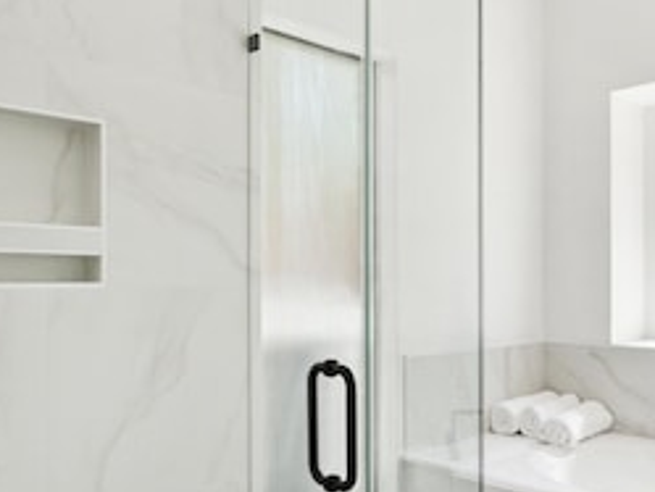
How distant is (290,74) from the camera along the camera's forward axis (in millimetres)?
1773

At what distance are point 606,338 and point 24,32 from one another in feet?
7.31

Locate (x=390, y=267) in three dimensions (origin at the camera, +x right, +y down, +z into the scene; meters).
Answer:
(0.16, 0.05, 1.55)

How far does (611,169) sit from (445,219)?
1401 millimetres

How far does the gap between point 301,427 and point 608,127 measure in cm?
186

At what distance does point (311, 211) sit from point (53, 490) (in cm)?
84

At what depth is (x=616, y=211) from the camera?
2708 mm

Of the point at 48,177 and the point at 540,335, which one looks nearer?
the point at 48,177

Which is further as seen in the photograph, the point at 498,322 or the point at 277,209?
the point at 498,322

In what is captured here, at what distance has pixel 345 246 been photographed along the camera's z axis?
1.60 metres

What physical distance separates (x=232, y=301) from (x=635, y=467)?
1.52 meters

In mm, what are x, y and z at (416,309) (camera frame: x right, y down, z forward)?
(225, 152, 1611)

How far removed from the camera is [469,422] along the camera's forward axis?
1.70 m

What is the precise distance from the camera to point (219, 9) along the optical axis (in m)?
1.91

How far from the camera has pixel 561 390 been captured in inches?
113

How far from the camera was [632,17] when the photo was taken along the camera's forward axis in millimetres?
2622

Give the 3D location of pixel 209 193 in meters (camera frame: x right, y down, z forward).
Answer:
(-0.27, -0.13, 1.86)

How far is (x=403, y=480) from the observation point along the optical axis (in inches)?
60.3

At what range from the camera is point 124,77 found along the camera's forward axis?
180 centimetres

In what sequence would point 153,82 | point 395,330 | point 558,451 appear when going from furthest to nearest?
1. point 558,451
2. point 153,82
3. point 395,330

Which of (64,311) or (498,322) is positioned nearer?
(64,311)

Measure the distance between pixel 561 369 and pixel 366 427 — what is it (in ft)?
5.51

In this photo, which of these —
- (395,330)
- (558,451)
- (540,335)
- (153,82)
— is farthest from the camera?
(540,335)
